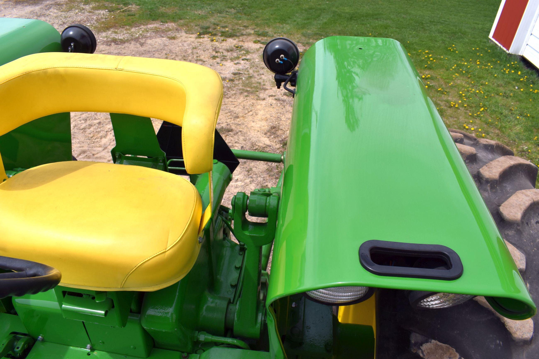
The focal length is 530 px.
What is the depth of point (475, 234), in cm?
101.7
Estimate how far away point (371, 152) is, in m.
1.167
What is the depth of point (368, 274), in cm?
95.9
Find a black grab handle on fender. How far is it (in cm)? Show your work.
Position in the image: (410, 260)
Edge pixels: (359, 253), (462, 267)
Size in pixels = √((462 − 359)² + (267 − 253)²) = 104 px
True size ≈ 19.5 cm
Depth = focal length × true size ÷ size in pixels = 530 × 19.5 ÷ 104 = 99.4 cm
